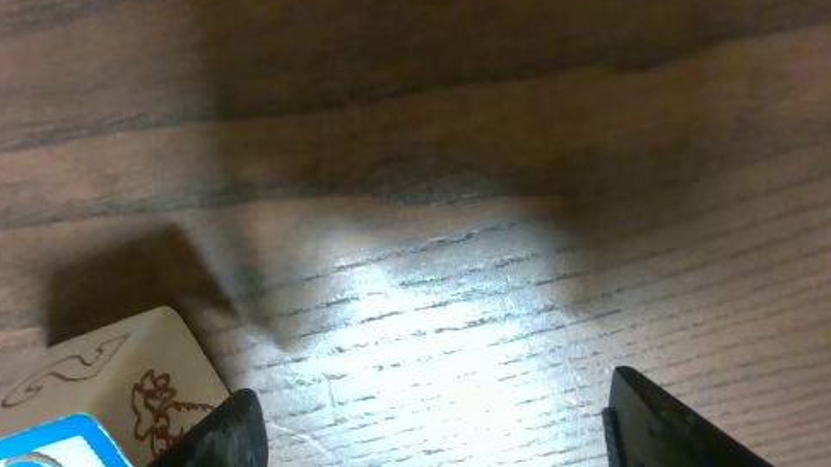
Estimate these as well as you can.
Is the block at (x=123, y=387) positioned to the left or right of the gripper in this frame?
Answer:
left
For this image, determine the depth of the block at (x=123, y=387). Give it in inches. No need to be exact.
Answer:
3 in
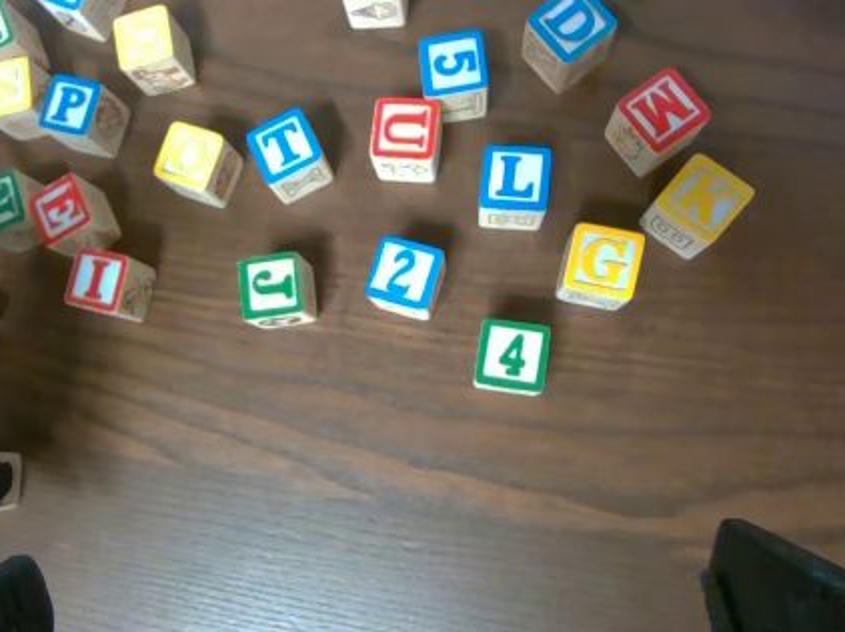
Is the block at (x=659, y=119) positioned to the left or right of the gripper in this frame?
Answer:
right
For this image, determine the depth of the block at (x=659, y=119). Give it in inches. No need to be exact.
Answer:
11 in
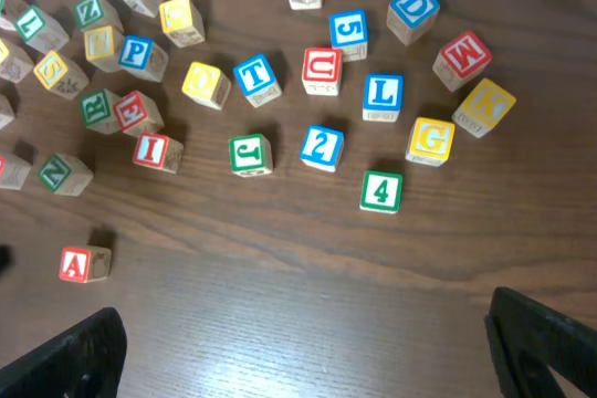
Is the block at (x=489, y=103) positioned to the left or right of the gripper in this frame?
Answer:
right
For this image, determine the depth of the block at (x=489, y=103). Give it in inches. No need to be exact.
Answer:
11 in
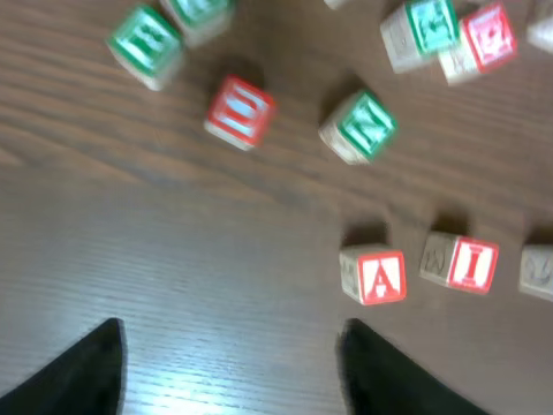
Is the green-topped block at (x=358, y=130) positioned to the left or right of the gripper in this frame?
Answer:
right
For this image, determine the depth of the green-topped block at (x=358, y=130). Give it in inches. No need to be exact.
Answer:
9 in
